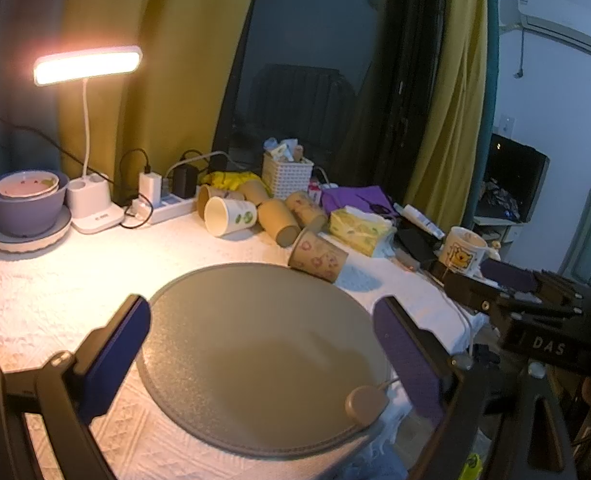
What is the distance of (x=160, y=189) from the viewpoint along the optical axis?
533mm

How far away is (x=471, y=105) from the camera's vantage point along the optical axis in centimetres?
104.5

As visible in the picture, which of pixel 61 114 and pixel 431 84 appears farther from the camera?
pixel 431 84

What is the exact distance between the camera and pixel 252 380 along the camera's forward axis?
0.290 meters

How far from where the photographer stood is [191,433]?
0.214m

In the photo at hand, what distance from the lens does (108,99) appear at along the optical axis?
15.32 inches

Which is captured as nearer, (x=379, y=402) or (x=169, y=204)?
(x=379, y=402)

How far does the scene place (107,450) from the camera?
0.166 m

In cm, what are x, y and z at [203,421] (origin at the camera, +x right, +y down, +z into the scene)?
(-7.9, 17.1, 22.8)

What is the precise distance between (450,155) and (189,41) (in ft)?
3.634

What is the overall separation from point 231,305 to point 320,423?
19.6 centimetres

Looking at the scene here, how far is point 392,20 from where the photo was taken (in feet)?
3.256

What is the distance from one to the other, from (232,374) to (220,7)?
60.8cm

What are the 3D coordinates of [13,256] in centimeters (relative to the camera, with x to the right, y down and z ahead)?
(-43.8, 3.7, 30.5)

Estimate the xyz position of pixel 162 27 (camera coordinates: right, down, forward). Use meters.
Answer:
(-0.216, -0.362, 0.370)

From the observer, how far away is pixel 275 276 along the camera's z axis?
0.465 metres

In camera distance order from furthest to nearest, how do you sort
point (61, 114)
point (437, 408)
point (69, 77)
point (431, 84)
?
point (431, 84), point (61, 114), point (69, 77), point (437, 408)

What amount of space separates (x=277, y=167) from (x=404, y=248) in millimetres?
345

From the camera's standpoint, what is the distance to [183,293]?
37.9 cm

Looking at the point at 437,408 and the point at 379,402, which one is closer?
the point at 437,408

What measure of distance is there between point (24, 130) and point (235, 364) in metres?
0.538

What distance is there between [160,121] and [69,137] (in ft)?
0.602

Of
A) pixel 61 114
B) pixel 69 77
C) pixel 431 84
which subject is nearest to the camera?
pixel 69 77
